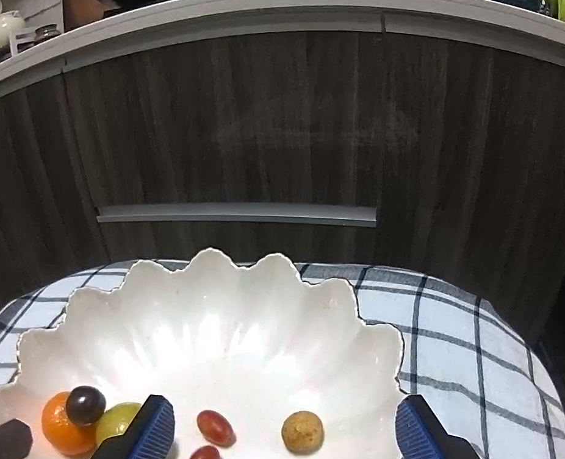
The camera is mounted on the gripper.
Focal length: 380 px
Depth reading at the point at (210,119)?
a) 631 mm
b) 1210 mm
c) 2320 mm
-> a
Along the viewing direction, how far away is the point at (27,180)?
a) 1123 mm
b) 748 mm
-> b
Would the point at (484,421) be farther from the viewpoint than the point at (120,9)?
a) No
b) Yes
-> a
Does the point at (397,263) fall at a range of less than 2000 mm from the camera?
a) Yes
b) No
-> a
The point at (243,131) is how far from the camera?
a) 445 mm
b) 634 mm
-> b
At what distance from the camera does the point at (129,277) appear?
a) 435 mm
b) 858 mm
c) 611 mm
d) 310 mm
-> d
